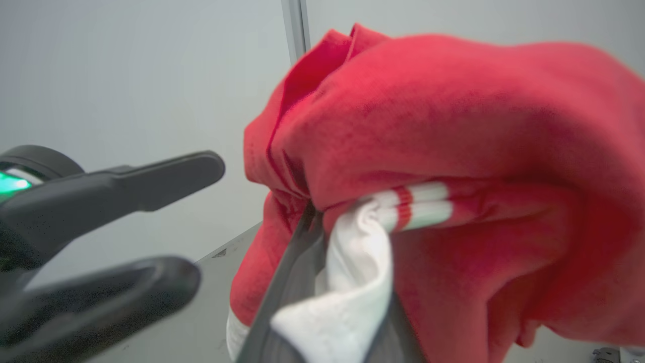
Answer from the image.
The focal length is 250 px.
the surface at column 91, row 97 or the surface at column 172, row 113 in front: The surface at column 91, row 97
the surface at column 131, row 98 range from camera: 49.3 centimeters
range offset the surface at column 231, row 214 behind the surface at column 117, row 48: 29.5 centimeters
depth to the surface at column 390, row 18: 65.8 centimeters
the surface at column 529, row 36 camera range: 48.6 centimeters
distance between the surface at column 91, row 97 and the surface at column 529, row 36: 88.3 centimeters
